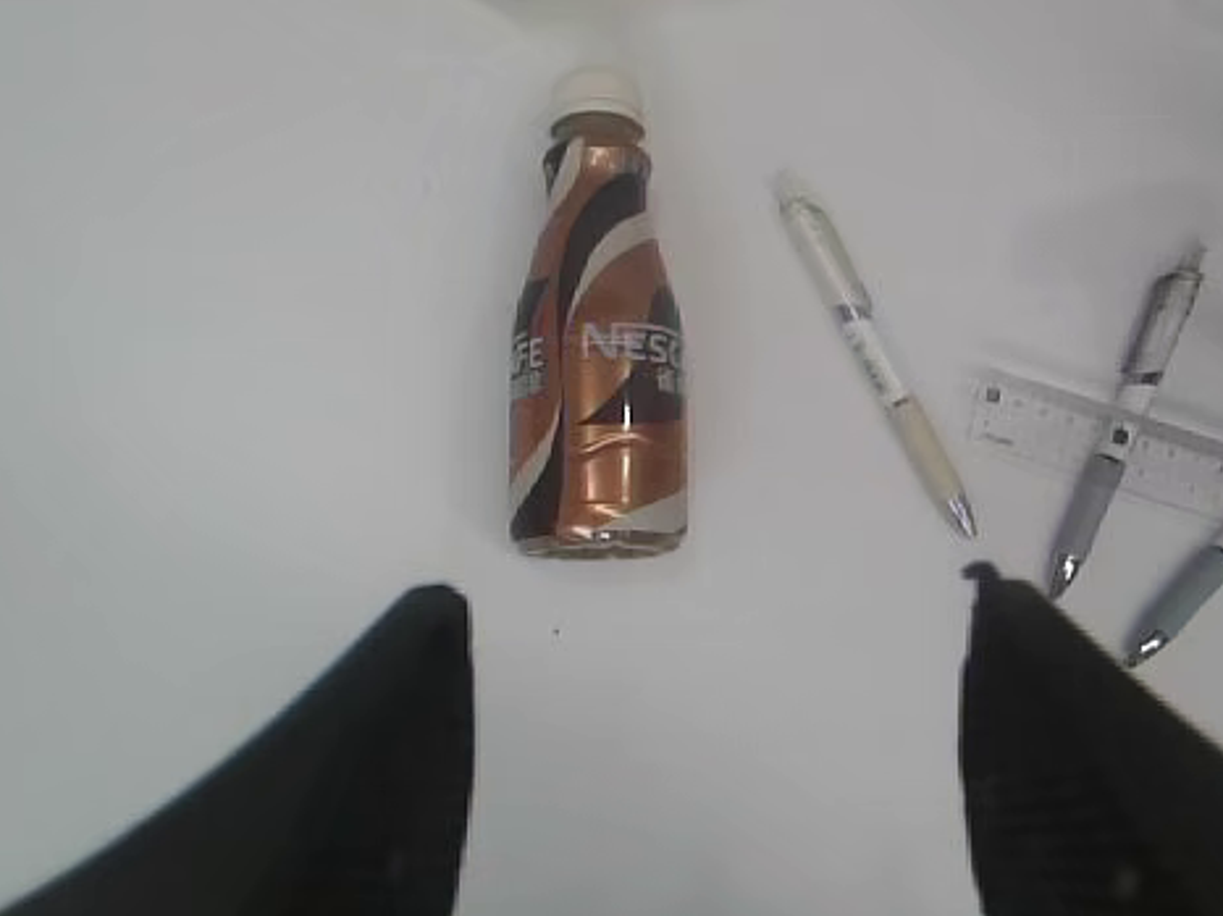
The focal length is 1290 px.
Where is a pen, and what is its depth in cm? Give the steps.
Location: (809, 227)
Edge pixels: (782, 173), (970, 537)
Size in pixels = √((970 − 782)² + (537 − 173)²) = 410 px
Real size ≈ 15.0 cm
Distance from the camera = focal length × real size ÷ size in pixels = 1290 × 15.0 ÷ 410 = 47.2 cm
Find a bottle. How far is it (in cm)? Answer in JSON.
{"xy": [599, 450], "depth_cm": 39.4}
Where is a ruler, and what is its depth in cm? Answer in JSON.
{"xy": [1037, 423], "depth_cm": 47.9}
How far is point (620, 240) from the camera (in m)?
0.420
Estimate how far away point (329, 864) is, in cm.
7.9
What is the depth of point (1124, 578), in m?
0.475
